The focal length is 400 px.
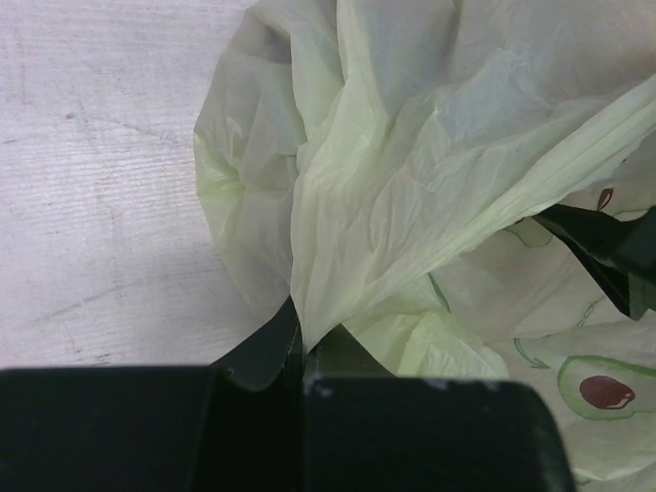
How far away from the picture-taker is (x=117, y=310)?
220mm

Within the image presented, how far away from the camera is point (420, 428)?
0.099ft

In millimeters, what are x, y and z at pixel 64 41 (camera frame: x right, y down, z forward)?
(-134, -107, 204)

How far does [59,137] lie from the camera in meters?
0.206

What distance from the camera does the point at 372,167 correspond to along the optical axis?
136 mm

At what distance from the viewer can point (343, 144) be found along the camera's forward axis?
0.447ft

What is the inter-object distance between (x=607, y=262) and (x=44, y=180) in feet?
0.861

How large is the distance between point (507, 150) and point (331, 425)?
0.118 m

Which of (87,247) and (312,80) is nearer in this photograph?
(312,80)

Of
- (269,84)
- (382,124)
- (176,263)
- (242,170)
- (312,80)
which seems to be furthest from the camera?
(176,263)

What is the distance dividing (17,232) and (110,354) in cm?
7.8

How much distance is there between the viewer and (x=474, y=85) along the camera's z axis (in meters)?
0.142

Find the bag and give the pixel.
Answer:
(410,154)

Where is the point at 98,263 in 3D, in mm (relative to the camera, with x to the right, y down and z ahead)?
(-122, 7, 216)

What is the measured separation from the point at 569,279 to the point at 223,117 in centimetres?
22.0

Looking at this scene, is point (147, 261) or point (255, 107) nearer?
point (255, 107)

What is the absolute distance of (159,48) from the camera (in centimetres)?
21.9

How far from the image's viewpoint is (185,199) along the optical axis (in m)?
0.228
